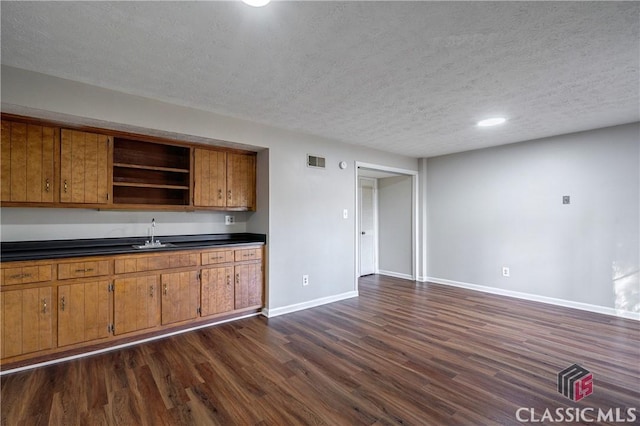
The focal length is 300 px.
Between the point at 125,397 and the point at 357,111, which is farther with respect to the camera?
the point at 357,111

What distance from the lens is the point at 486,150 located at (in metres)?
4.95

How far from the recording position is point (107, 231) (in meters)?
3.29

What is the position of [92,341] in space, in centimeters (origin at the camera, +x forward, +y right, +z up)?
(271, -208, -118)

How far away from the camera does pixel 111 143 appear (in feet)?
9.87

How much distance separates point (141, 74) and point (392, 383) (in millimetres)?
3184

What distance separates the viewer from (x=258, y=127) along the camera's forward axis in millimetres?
3684

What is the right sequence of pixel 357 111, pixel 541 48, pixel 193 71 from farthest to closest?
pixel 357 111 > pixel 193 71 > pixel 541 48

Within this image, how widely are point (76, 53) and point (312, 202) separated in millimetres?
2825

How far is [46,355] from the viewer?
2.53 m

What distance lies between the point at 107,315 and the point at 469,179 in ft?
17.8

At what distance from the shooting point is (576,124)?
3676 mm

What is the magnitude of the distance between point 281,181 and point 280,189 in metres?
0.11

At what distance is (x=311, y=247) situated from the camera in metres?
4.19

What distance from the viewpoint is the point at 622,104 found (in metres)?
3.00

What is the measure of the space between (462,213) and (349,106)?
3285 millimetres

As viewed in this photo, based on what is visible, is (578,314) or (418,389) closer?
(418,389)

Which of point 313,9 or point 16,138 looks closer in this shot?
point 313,9

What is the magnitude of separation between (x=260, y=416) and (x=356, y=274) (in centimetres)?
298

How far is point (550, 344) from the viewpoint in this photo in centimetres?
295

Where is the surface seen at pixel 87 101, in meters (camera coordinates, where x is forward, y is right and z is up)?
(2.62, -2.06, 0.99)

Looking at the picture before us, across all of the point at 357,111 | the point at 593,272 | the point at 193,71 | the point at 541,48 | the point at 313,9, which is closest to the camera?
the point at 313,9

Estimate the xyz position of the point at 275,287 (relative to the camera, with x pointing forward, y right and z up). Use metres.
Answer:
(3.83, -0.58, -0.96)
